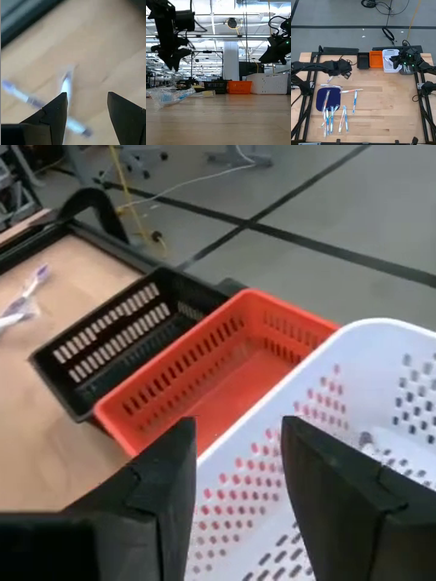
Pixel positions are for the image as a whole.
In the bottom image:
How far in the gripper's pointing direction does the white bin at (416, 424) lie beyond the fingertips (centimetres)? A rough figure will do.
11 cm
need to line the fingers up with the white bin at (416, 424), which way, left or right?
right
